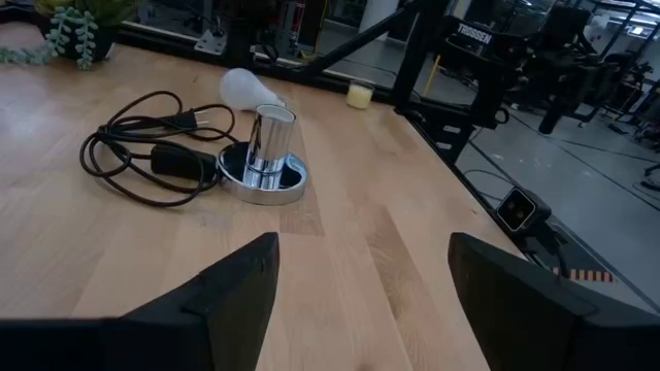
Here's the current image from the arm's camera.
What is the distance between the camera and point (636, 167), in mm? 4234mm
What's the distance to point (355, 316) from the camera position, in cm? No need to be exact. 25cm
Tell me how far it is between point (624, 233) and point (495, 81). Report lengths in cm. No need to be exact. 269cm
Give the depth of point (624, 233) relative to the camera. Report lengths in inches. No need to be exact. 102in
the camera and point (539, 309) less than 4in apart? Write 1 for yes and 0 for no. 1
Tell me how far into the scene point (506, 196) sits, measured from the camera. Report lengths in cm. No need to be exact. 43cm
